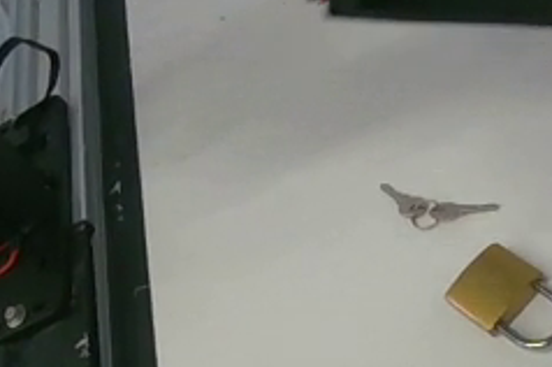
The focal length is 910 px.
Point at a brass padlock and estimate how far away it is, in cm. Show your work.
Location: (499, 282)
Opposite edges: (491, 332), (538, 269)
Size in the image = sqrt((538 - 491)^2 + (332 - 269)^2) = 79 px
True size ≈ 3.7 cm
Depth = focal length * true size / size in the image = 910 * 3.7 / 79 = 42.6 cm
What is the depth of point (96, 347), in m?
0.53
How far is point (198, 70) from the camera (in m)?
0.62
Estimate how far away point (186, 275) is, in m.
0.53
